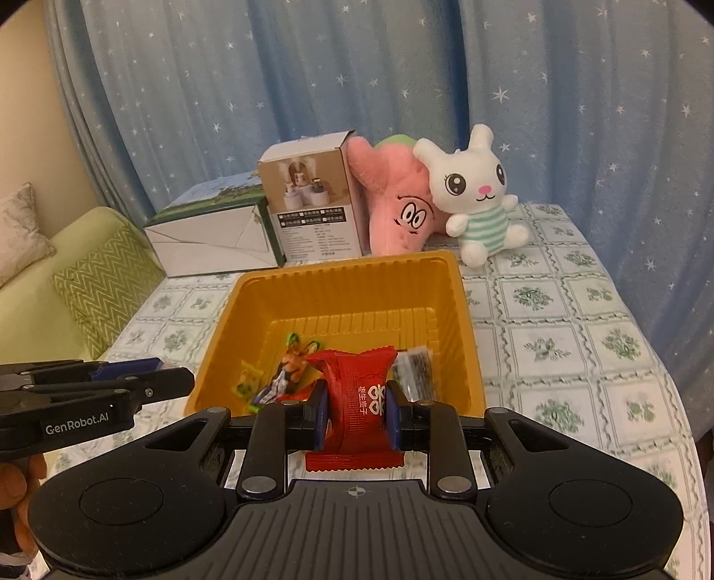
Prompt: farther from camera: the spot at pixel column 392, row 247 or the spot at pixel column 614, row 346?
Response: the spot at pixel column 392, row 247

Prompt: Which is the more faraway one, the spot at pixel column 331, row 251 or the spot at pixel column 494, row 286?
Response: the spot at pixel column 331, row 251

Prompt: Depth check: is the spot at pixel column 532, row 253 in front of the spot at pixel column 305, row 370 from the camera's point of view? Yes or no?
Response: no

